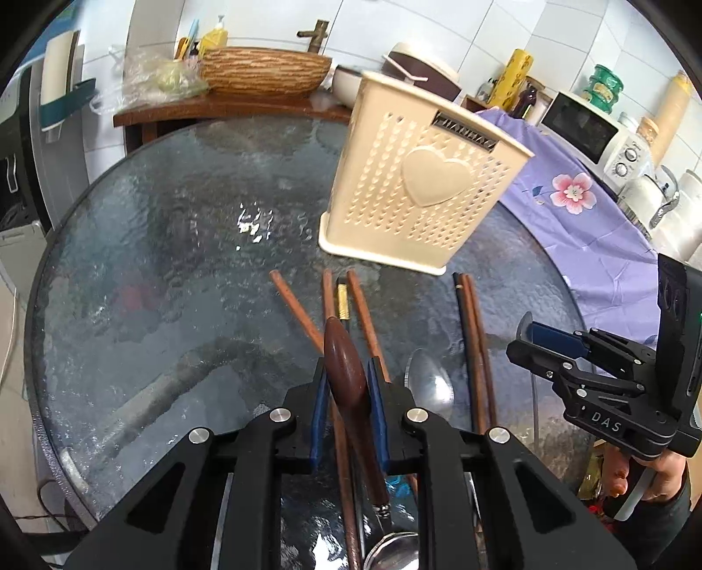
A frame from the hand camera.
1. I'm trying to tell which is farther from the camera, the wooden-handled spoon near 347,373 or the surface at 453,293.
surface at 453,293
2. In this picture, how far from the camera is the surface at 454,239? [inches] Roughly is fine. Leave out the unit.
9
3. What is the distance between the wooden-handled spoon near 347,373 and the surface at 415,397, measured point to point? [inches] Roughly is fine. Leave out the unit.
4
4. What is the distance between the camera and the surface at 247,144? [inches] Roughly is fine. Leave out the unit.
14
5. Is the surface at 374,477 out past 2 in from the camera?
yep
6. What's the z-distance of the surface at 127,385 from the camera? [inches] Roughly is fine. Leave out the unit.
5
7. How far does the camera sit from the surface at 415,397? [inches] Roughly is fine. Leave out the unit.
7
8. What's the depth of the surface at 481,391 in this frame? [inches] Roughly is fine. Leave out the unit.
7
